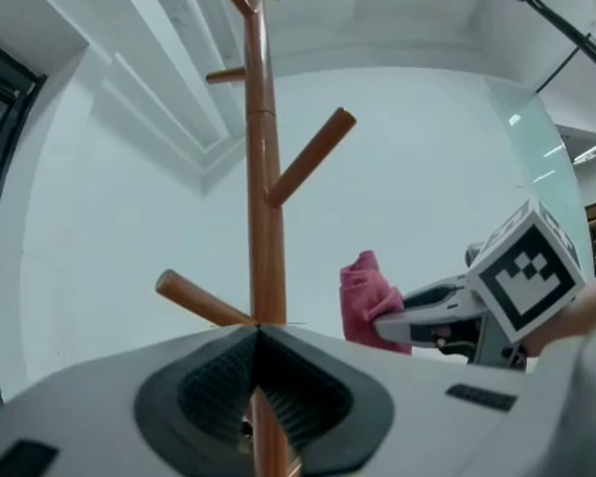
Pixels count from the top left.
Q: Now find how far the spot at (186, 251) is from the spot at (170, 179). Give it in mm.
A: Best guess: 398 mm.
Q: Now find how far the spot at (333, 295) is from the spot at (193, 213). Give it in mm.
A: Best guess: 923 mm.
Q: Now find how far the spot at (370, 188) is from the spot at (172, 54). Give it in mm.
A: Best guess: 1220 mm.
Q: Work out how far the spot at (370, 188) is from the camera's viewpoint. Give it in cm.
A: 119.9 cm or so.
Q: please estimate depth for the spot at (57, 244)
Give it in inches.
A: Maybe 13.9 in.
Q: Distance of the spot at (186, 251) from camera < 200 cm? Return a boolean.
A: True
